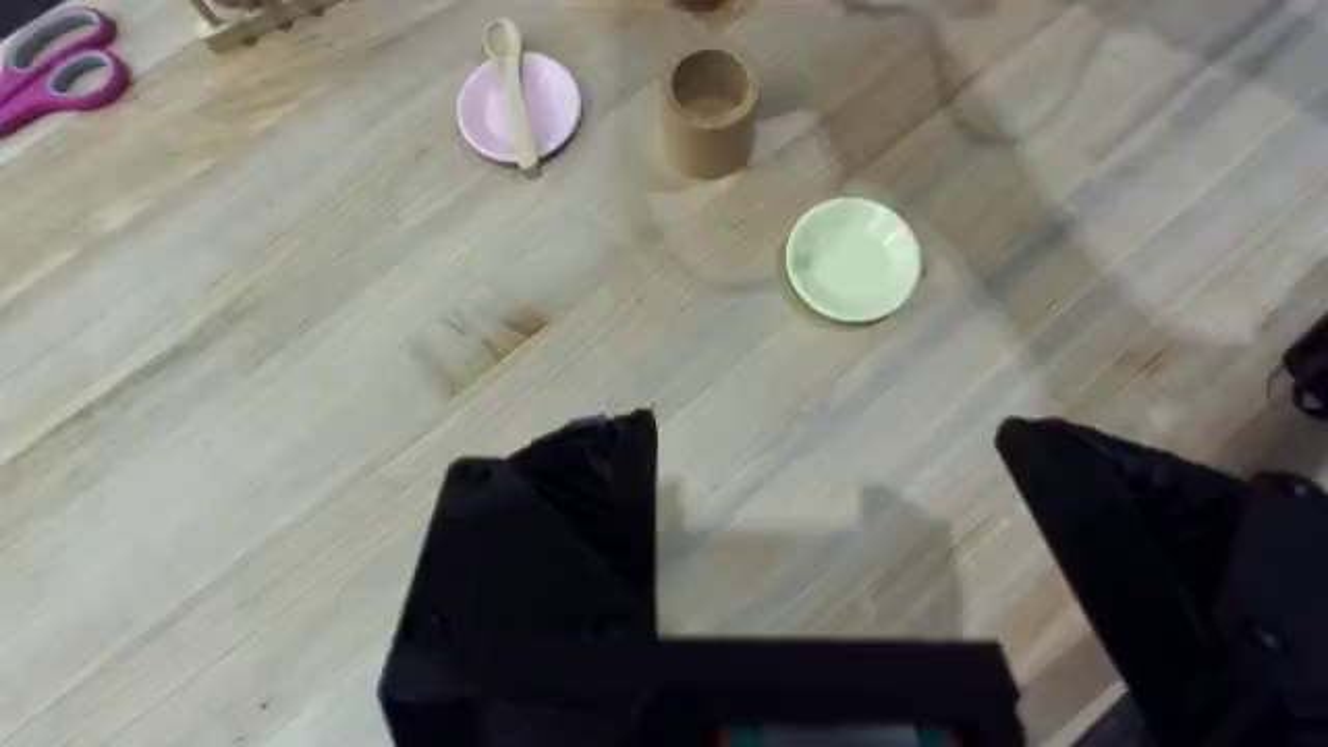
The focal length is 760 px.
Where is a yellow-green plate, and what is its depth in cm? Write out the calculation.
Location: (851, 262)
Opposite edges: (783, 261), (922, 261)
Size in the image = 922 - 783 = 139 px
Real size: about 8.2 cm
Depth = focal length * real size / size in the image = 760 * 8.2 / 139 = 44.8 cm
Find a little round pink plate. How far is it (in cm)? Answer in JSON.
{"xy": [544, 104], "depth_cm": 48.8}
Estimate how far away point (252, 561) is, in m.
0.427
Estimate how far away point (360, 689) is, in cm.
40.8
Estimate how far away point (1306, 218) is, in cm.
46.0
